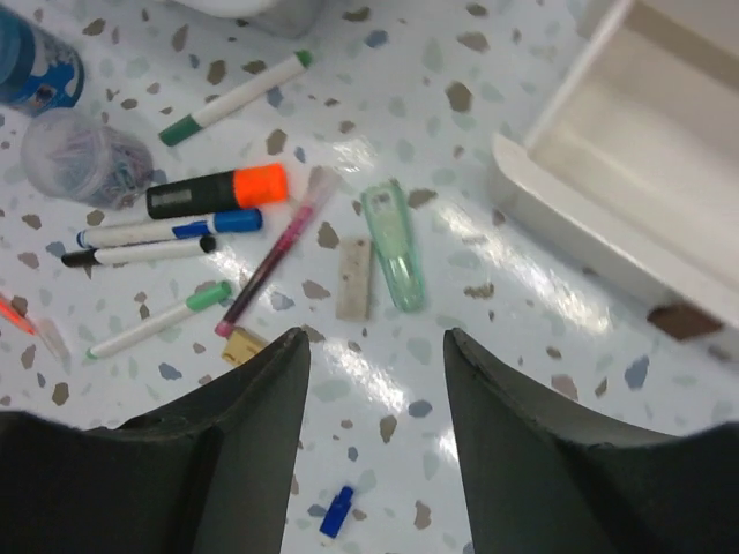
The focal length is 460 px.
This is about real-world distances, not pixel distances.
Distance, the spot at pixel <609, 321> to the spot at pixel <353, 305>? Reply in plain English.
The direct distance between the spot at pixel <609, 321> and the spot at pixel <353, 305> works out to 16.4cm.

Depth-wise, the spot at pixel <701, 28> or the spot at pixel <587, 92>: which comes first? Reply in plain English.
Weighing the spot at pixel <701, 28> against the spot at pixel <587, 92> for camera distance, the nearer is the spot at pixel <701, 28>.

how far apart the spot at pixel <29, 72> and the spot at pixel <587, 92>
Reply in plain English.
From the spot at pixel <29, 72> to the spot at pixel <587, 92> it is 37.3cm.

How far does the camera sit from the spot at pixel <609, 321>? Reply in plain English.
In this image, the depth of the spot at pixel <609, 321> is roughly 28.5cm.

